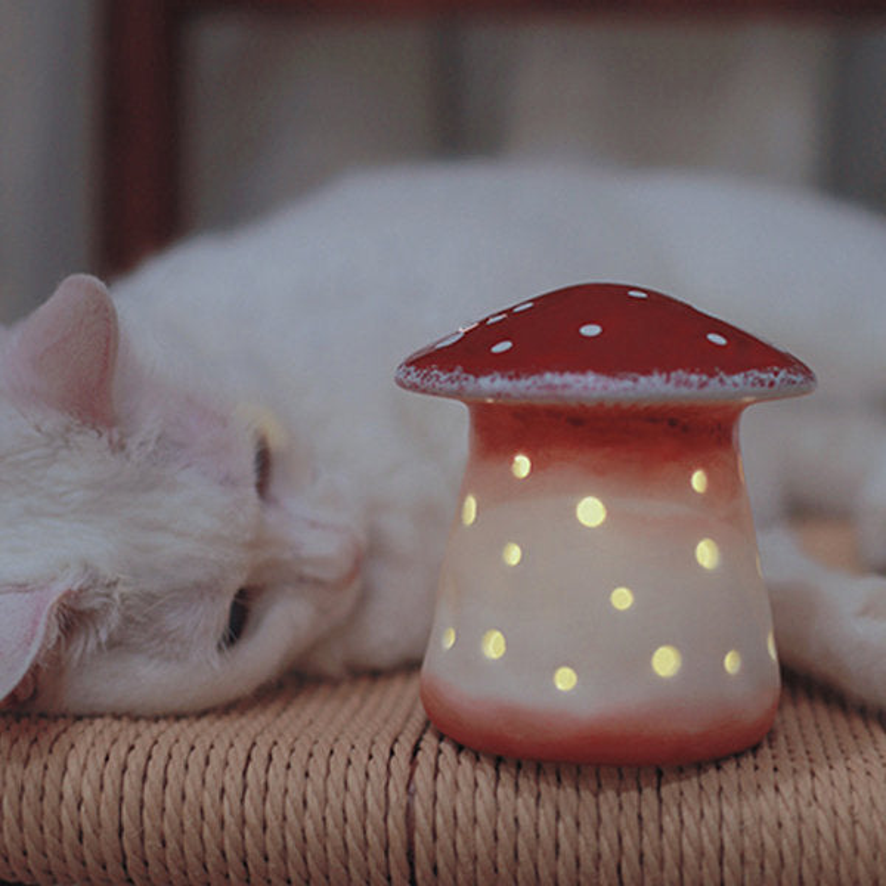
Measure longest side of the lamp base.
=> Roughly 89 mm
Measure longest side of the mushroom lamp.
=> Roughly 128 mm
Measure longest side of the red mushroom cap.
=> Roughly 104 mm
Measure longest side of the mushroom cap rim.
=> Roughly 106 mm
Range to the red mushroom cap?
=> Roughly 391 mm
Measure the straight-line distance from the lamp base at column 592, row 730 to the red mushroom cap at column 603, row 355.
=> Roughly 99 mm
